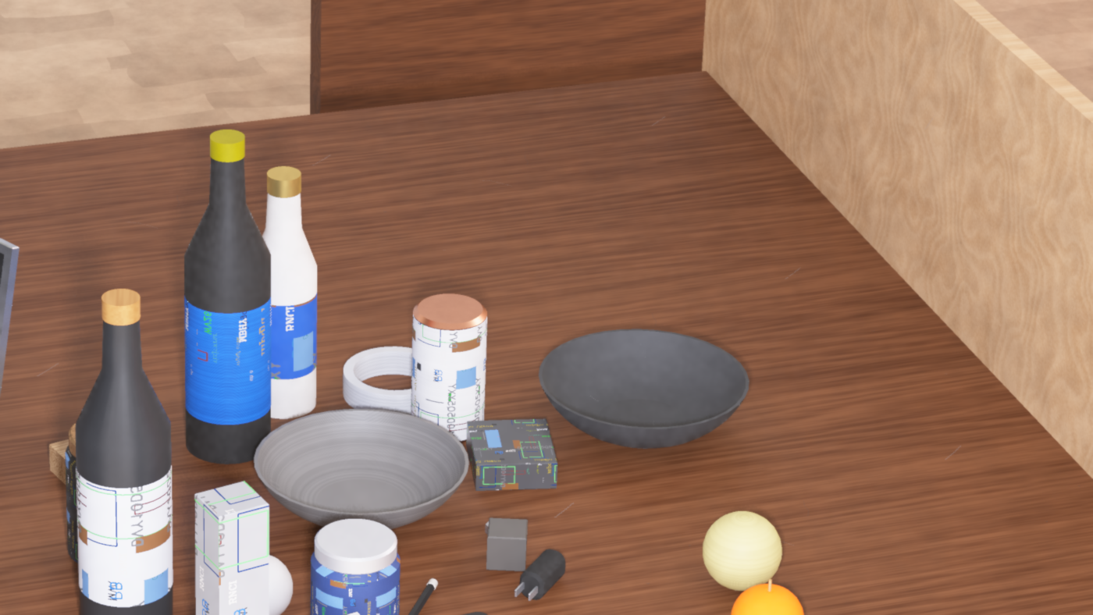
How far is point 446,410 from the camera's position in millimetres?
3349

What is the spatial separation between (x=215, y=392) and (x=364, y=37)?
1.207 m

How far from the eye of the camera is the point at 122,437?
9.722ft

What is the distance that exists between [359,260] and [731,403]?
0.476 m

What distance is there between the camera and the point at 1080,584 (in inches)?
125.65

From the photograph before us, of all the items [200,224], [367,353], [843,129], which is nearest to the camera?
[200,224]

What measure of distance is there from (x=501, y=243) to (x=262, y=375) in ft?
1.627

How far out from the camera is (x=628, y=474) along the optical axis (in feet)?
10.935

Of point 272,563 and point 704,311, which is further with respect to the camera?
point 704,311

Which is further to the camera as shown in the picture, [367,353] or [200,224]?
[367,353]

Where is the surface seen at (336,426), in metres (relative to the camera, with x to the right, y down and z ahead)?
(-0.186, 0.105, 3.323)

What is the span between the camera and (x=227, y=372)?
3.281 m

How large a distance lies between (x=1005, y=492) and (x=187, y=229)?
2.954ft

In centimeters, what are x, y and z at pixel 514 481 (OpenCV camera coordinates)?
(-2.8, 15.2, 329.6)

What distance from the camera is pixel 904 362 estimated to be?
3540 mm

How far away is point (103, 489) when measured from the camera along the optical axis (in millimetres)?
2983

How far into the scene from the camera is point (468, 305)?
10.977ft

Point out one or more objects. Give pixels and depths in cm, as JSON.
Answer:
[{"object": "bottle", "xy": [227, 318], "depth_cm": 325.6}, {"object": "ball", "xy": [742, 550], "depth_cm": 312.3}]
